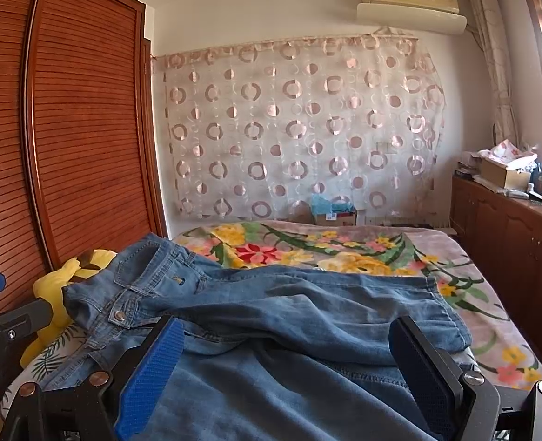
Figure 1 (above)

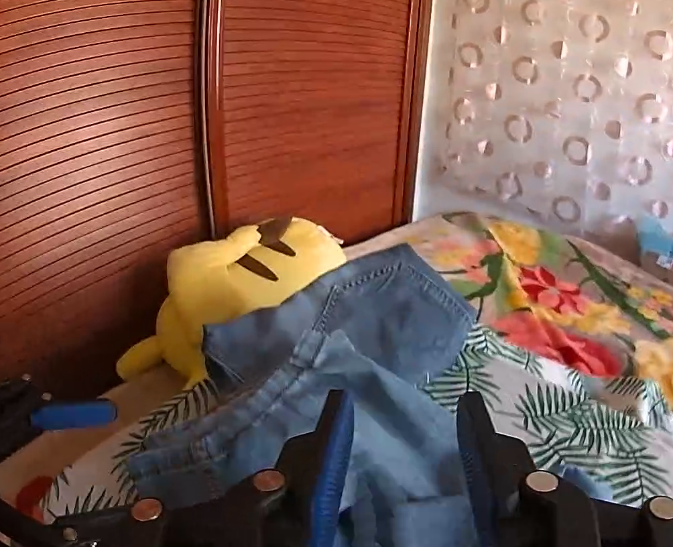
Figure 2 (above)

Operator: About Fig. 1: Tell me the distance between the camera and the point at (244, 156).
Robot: Roughly 2.23m.
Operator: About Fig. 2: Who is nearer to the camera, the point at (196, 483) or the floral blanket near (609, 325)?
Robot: Going with the point at (196, 483).
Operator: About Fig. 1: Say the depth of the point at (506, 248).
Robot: 1.21m.
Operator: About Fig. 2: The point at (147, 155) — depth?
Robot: The depth is 0.76m.
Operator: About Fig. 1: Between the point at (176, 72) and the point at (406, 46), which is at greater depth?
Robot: Looks like the point at (176, 72).
